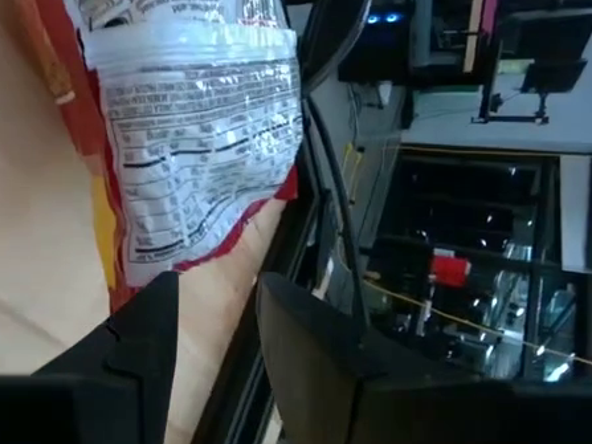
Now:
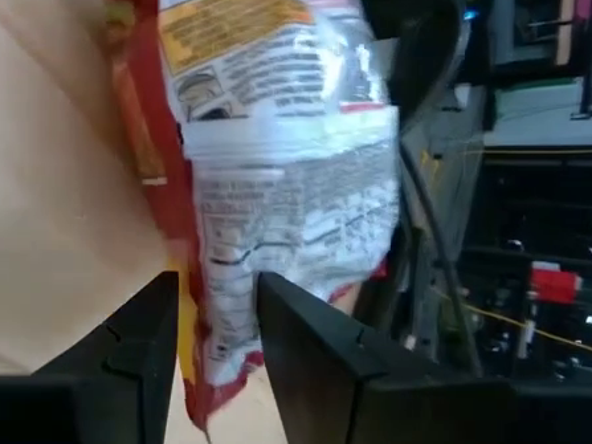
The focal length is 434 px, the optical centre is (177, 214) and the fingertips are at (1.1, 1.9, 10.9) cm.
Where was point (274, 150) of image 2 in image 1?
[172, 53]
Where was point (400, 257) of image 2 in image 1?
[309, 212]
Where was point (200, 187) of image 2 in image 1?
[106, 96]
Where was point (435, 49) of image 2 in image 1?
[344, 14]
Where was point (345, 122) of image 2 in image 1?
[241, 34]
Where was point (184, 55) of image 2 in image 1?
out of view
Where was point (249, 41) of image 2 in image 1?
out of view
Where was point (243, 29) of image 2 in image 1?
out of view
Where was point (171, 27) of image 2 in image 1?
out of view
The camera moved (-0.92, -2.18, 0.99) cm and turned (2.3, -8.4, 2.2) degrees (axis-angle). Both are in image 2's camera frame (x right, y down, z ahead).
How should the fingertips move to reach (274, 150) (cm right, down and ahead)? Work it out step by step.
In image 1: (172, 53)
Lens distortion: small
Without the rotation = (172, 53) rotated by (-2.3, 8.4, -2.2) degrees = (230, 70)
Disparity in y = 70 - 150 = -80 px
Pixels from centre = 70 - 214 = -144 px
Depth = (focal length × move down - pixels from centre × move ahead) / disparity = (434 × (-2.18) - (-144) × 0.99) / (-80) = (-946.12 - (-142.56)) / (-80) = -803.56 / (-80) = 10.0 cm
Right of the camera = (x - centre x) × depth / focal length = (274 - 177) × 10.0 / 434 = 2.2 cm
Down from the camera = (y - centre y) × depth / focal length = (150 - 214) × 10.0 / 434 = -1.5 cm
From the fingertips = (right, down, depth) - fingertips = (2.2, -1.5, 10.0) - (1.1, 1.9, 10.9) = (1.1, -3.4, -0.9) cm
If I closed now, would that point be between the fingertips? no
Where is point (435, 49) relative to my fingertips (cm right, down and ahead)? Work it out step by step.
In image 1: (344, 14)
Lens distortion: small
Without the rotation = (344, 14) rotated by (-2.3, 8.4, -2.2) degrees = (410, 14)
Disparity in y = 14 - 49 = -35 px
Pixels from centre = 14 - 214 = -200 px
Depth = (focal length × move down - pixels from centre × move ahead) / disparity = (434 × (-2.18) - (-200) × 0.99) / (-35) = (-946.12 - (-198)) / (-35) = -748.12 / (-35) = 21.4 cm
Right of the camera = (x - centre x) × depth / focal length = (435 - 177) × 21.4 / 434 = 12.7 cm
Down from the camera = (y - centre y) × depth / focal length = (49 - 214) × 21.4 / 434 = -8.1 cm
From the fingertips = (right, down, depth) - fingertips = (12.7, -8.1, 21.4) - (1.1, 1.9, 10.9) = (11.6, -10.0, 10.5) cm
If I closed now, would that point be between the fingertips? no
